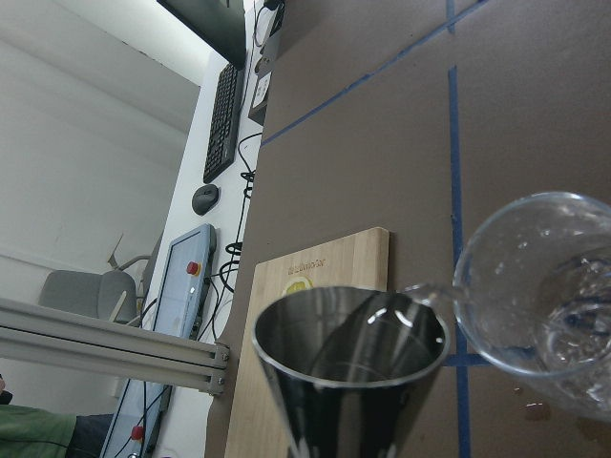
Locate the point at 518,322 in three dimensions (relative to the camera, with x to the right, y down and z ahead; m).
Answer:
(0.085, 0.037, 0.178)

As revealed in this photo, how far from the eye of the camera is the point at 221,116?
1.298m

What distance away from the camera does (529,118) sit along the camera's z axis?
0.397 m

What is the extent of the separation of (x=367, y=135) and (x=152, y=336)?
382mm

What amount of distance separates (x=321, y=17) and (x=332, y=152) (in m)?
0.331

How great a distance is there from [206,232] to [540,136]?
810 mm

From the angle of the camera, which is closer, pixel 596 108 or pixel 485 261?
pixel 485 261

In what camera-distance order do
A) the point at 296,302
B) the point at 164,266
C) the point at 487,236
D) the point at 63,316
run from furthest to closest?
the point at 164,266
the point at 63,316
the point at 296,302
the point at 487,236

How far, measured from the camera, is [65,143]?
2460 mm

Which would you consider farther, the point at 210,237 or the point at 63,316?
the point at 210,237

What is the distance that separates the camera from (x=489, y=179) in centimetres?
40.8

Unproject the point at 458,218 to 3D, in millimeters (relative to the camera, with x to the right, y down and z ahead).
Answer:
(144, -12, 420)

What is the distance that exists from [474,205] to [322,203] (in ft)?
0.769

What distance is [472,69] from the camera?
47.2cm

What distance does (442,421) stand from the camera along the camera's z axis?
1.195ft

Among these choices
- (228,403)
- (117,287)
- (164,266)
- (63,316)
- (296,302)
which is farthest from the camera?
(117,287)

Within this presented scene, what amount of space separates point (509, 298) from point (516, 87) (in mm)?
315

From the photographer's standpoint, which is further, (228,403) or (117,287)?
(117,287)

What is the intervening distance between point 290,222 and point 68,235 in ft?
6.977

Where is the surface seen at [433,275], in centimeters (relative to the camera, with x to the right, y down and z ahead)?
(12.1, 4.1, 42.0)

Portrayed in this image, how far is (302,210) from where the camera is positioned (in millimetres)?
634

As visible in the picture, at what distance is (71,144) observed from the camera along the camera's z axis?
97.65 inches

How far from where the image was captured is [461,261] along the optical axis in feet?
0.565
